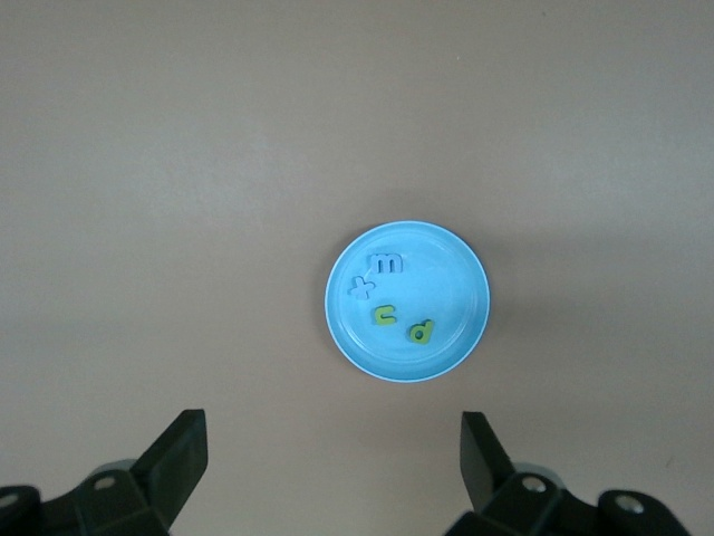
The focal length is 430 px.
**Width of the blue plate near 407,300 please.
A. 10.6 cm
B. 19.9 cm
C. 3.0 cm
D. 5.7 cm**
B

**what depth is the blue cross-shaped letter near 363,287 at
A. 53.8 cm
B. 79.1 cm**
A

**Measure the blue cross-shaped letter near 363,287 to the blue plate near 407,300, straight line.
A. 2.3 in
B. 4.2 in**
A

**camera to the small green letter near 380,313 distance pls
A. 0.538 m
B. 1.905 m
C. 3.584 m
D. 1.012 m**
A

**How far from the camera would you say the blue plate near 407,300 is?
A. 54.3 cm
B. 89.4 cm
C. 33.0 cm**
A

